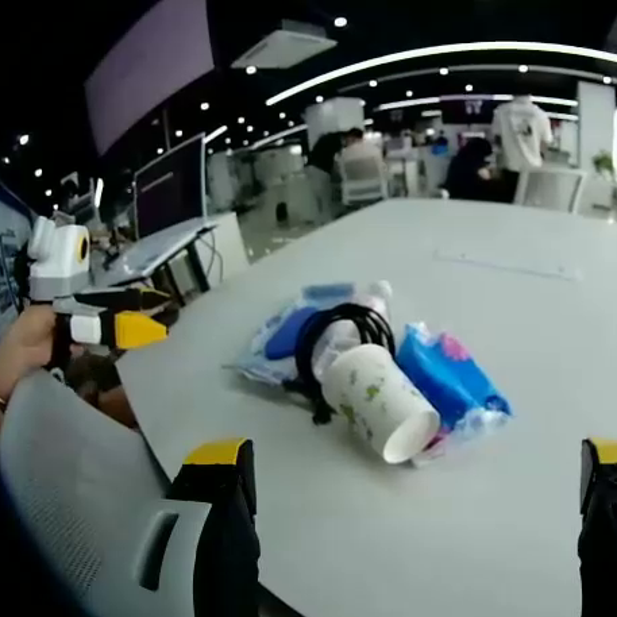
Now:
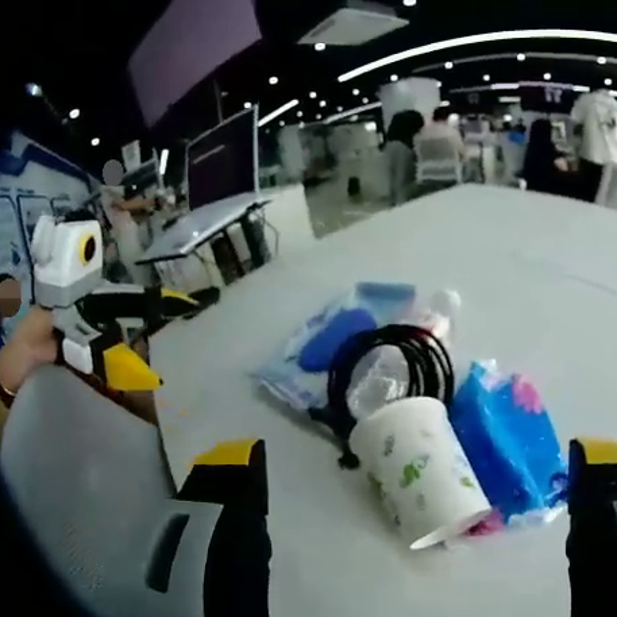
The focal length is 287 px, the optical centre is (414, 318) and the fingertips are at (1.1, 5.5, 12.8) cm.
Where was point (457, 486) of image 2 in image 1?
[408, 396]
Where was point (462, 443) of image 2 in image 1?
[407, 375]
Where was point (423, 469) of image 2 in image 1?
[381, 386]
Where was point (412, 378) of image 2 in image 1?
[362, 340]
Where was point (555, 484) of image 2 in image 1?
[490, 404]
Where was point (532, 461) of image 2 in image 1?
[467, 387]
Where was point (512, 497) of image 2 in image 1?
[455, 414]
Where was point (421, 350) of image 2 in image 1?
[367, 319]
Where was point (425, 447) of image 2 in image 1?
[380, 373]
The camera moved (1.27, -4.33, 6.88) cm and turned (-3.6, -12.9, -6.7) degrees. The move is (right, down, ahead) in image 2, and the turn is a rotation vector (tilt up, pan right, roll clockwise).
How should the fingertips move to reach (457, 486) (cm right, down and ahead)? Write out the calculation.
Match in image 1: (408, 396)
Lens distortion: too large to triangulate
Depth ≈ 12.9 cm
Right of the camera ≈ 2.2 cm
Down from the camera ≈ 8.7 cm
Offset = (right, down, depth) - fingertips = (2.2, 8.7, 12.9) - (1.1, 5.5, 12.8) = (1.1, 3.2, 0.1) cm
Between the fingers? no
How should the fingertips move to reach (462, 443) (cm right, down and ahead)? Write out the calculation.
Match in image 1: (407, 375)
Lens distortion: too large to triangulate
Depth ≈ 19.9 cm
Right of the camera ≈ 3.6 cm
Down from the camera ≈ 9.4 cm
Offset = (right, down, depth) - fingertips = (3.6, 9.4, 19.9) - (1.1, 5.5, 12.8) = (2.5, 3.9, 7.1) cm
Between the fingers? no
